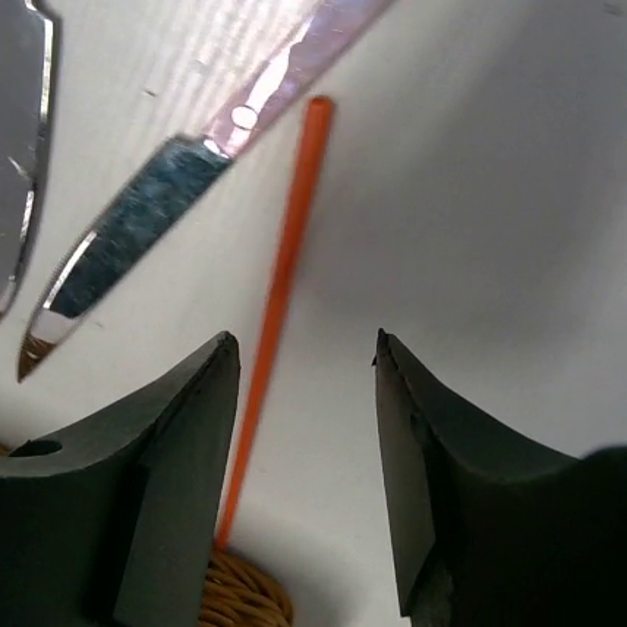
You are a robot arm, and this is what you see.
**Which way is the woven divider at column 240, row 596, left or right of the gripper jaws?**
left

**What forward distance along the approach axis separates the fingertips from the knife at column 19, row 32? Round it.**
roughly 3 inches

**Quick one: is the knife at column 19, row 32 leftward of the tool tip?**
yes

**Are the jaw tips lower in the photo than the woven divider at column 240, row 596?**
no

